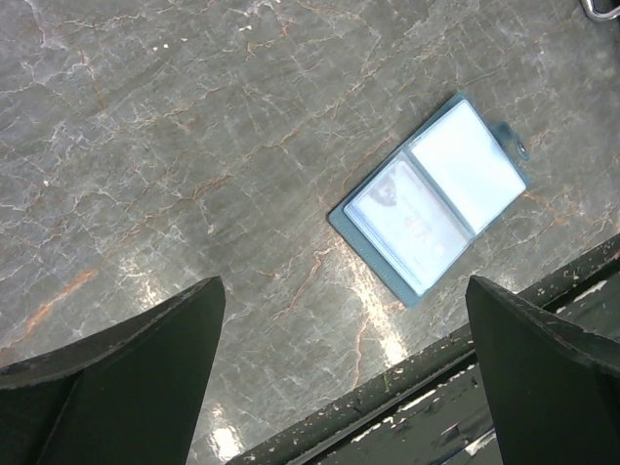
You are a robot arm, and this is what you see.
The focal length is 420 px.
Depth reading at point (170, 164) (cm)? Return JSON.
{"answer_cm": 30.6}
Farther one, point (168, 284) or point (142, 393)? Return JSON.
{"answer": "point (168, 284)"}
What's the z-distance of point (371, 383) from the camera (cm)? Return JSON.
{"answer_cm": 33.8}
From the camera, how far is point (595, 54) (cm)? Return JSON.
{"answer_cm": 38.6}
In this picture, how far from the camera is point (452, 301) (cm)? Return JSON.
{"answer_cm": 35.3}
